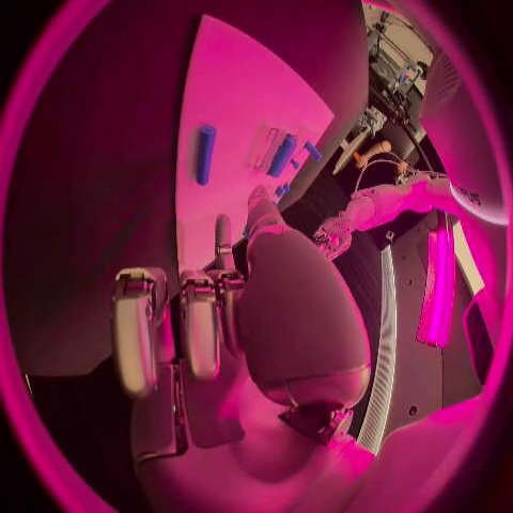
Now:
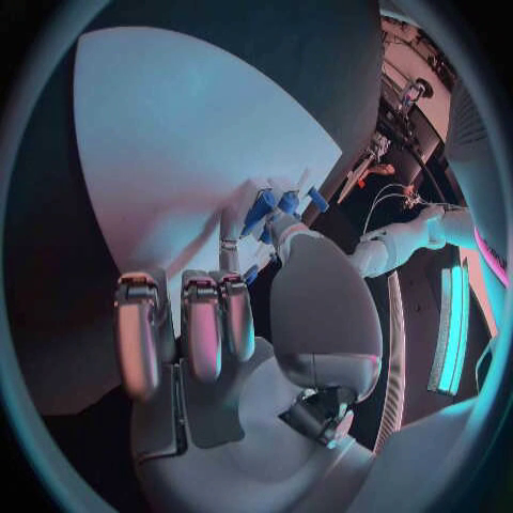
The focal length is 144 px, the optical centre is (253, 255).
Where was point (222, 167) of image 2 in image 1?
[250, 107]
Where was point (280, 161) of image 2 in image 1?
[284, 112]
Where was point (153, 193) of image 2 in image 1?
[212, 112]
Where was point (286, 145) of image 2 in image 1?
[289, 101]
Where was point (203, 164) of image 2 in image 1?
[241, 102]
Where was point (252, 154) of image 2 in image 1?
[267, 103]
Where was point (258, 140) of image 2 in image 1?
[271, 94]
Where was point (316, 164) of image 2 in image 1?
[311, 120]
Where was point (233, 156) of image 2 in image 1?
[257, 101]
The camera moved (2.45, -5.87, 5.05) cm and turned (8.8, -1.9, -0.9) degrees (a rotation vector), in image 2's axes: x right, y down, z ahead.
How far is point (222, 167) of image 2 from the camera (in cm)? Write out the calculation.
Same point in image 1: (250, 107)
Lens distortion: too large to triangulate
Depth ≈ 9.2 cm
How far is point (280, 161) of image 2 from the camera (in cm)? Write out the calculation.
Same point in image 1: (284, 112)
Lens distortion: too large to triangulate
Depth ≈ 13.4 cm
